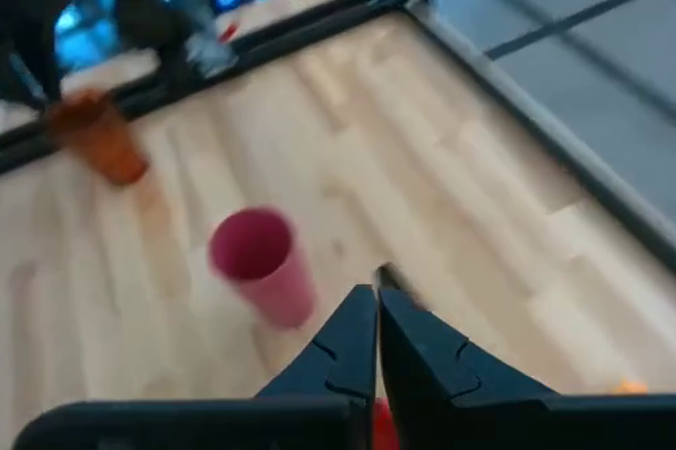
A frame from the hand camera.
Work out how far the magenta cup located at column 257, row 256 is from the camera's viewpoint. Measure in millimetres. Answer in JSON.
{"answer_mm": 428}

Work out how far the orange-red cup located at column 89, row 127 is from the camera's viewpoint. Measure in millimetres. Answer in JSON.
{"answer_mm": 534}

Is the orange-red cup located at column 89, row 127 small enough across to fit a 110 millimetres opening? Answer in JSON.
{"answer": true}

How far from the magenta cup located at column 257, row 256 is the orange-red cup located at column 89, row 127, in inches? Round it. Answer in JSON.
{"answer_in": 11}

